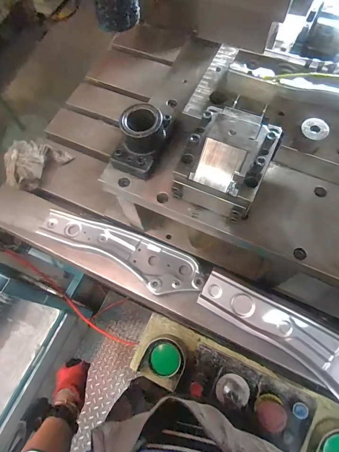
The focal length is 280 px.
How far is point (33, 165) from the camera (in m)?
0.753
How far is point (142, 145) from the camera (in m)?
0.457
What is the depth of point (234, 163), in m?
0.402
